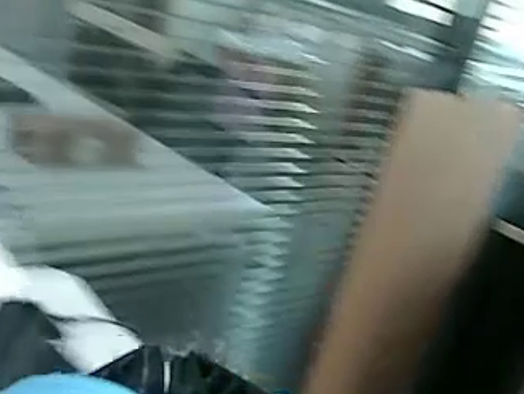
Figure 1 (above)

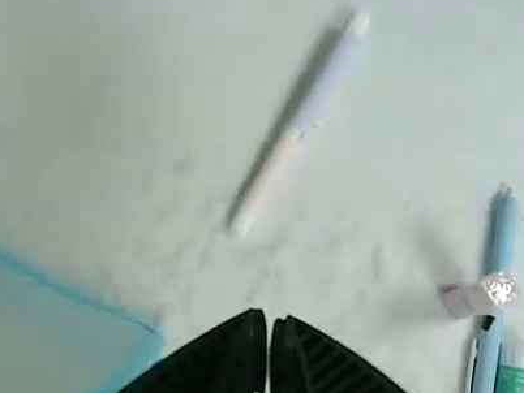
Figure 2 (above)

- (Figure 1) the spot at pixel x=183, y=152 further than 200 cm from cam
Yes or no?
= no
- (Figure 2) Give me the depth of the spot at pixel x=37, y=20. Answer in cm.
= 37.2
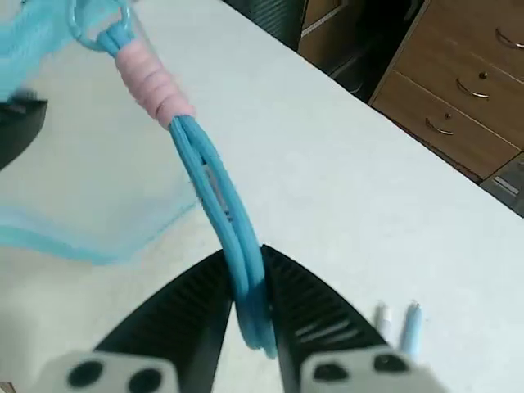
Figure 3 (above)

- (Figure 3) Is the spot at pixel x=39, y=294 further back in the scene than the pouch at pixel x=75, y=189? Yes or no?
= no
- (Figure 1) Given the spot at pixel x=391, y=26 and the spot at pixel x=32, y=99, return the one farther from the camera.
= spot at pixel x=391, y=26
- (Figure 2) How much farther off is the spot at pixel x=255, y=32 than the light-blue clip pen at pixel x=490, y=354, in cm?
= 5.1
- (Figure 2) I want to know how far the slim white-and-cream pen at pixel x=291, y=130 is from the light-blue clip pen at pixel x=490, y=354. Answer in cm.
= 17.0
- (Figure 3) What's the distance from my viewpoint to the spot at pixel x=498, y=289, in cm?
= 43.0
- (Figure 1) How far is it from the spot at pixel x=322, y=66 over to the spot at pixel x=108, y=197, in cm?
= 34.6
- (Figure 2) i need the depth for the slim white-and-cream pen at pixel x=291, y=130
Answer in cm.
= 35.2
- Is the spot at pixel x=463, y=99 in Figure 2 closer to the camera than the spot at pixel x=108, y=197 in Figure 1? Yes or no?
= yes
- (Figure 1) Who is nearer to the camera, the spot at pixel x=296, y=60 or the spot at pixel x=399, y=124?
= spot at pixel x=296, y=60
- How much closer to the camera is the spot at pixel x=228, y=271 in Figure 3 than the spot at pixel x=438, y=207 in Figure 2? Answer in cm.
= 21.8
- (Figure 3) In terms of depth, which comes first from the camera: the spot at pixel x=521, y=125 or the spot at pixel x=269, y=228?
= spot at pixel x=269, y=228
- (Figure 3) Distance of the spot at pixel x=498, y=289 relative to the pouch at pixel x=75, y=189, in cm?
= 50.2
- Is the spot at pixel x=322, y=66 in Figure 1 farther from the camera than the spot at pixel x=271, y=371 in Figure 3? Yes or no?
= yes
